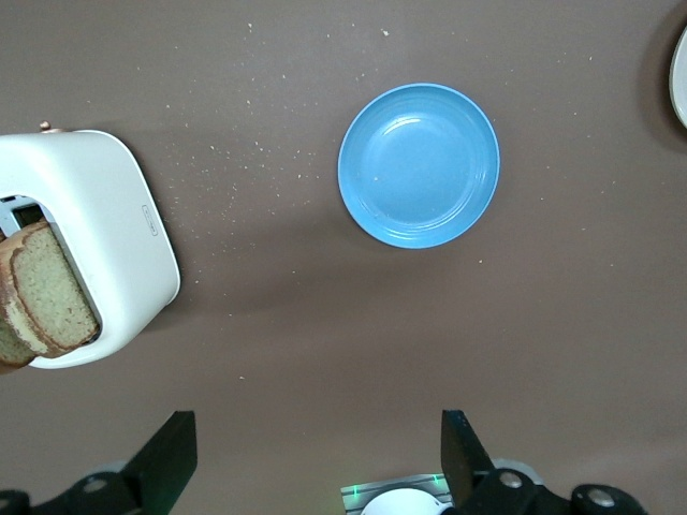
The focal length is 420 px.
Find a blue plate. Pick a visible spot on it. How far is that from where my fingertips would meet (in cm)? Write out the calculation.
Where the fingertips would meet: pixel (321, 419), depth ~ 16.4 cm
Blue plate: pixel (419, 156), depth ~ 51.6 cm
Forward = object depth - fingertip depth = 51.6 - 16.4 = 35.2 cm
Right of the fingertips ~ 10.0 cm
Down from the fingertips ~ -19.4 cm
Distance = sqrt(forward**2 + right**2 + down**2) = sqrt(35.2**2 + 10.0**2 + (-19.4)**2) = 41.4 cm
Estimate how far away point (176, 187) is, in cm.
51.9
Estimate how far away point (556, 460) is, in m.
0.691
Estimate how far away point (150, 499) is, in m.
0.114
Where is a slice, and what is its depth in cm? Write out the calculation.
Location: (44, 305)
Edges: (9, 239), (65, 352)
Apparent size = sqrt((65 - 9)**2 + (352 - 239)**2) = 126 px
Actual size ~ 10.2 cm
Distance = focal length * actual size / apparent size = 420 * 10.2 / 126 = 34.0 cm
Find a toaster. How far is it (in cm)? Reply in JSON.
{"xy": [79, 179], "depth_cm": 38.0}
